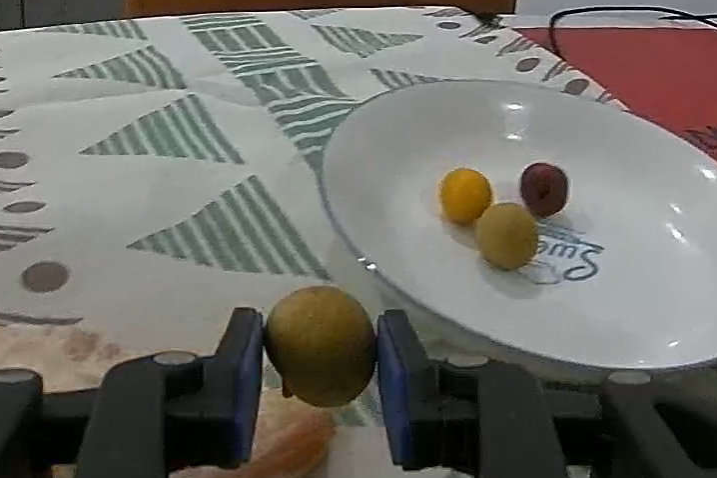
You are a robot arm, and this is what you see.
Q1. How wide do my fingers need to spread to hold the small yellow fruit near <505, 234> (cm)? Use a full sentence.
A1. Measured across, the small yellow fruit near <505, 234> comes to 2.5 centimetres.

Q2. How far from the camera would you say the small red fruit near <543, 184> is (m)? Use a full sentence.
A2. The small red fruit near <543, 184> is at a depth of 0.329 metres.

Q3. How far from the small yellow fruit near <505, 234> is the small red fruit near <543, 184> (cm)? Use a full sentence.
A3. The estimated distance from the small yellow fruit near <505, 234> to the small red fruit near <543, 184> is 5.0 centimetres.

